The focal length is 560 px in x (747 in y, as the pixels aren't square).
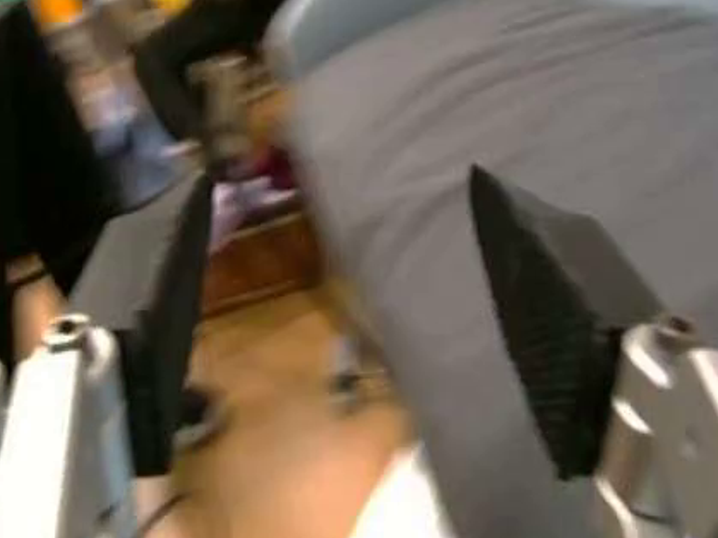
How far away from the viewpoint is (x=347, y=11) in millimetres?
1208

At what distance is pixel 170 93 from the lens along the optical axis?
5.679 ft

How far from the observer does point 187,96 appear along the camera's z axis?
1778 mm

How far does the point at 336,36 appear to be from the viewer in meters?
1.22

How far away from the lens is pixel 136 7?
1671 mm
